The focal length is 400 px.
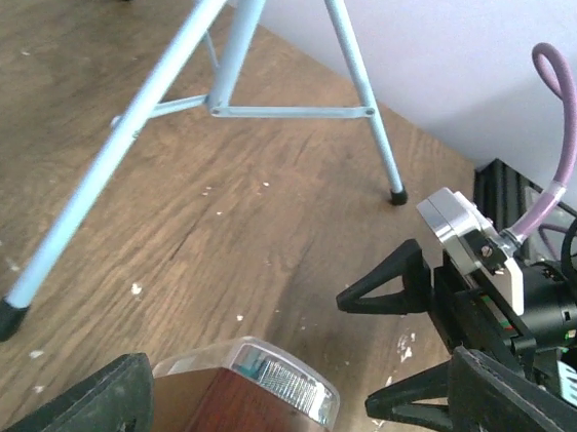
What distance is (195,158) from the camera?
1.360 feet

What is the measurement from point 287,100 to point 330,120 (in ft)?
0.21

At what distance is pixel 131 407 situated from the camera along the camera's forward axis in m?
0.08

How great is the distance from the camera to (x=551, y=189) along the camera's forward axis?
0.21 meters

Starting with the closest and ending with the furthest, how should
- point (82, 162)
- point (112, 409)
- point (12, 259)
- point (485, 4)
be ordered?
point (112, 409) → point (12, 259) → point (82, 162) → point (485, 4)

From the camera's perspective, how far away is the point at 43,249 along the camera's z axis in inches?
9.85

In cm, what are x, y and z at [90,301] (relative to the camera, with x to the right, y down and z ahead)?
(-14.5, 6.3, 29.6)

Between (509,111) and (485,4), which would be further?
(509,111)

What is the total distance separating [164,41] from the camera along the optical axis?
19.83 inches

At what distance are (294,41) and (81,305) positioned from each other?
540mm

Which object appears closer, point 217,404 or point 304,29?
point 217,404

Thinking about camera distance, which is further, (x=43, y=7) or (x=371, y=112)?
(x=43, y=7)

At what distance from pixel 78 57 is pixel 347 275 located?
36.2 centimetres

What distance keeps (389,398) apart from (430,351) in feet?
0.61

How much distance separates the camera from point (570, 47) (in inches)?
21.37

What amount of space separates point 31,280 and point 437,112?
61.6cm

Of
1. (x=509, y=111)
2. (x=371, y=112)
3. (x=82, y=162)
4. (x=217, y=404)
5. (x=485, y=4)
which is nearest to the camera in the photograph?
(x=217, y=404)

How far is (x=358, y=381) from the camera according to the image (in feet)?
1.13

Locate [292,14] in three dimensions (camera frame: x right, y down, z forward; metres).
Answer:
(0.006, -0.317, 0.642)

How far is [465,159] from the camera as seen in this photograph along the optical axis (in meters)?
0.64

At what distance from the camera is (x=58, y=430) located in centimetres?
6.0

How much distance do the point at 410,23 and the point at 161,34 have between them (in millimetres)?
351

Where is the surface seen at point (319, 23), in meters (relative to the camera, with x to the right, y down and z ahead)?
(0.049, -0.301, 0.636)
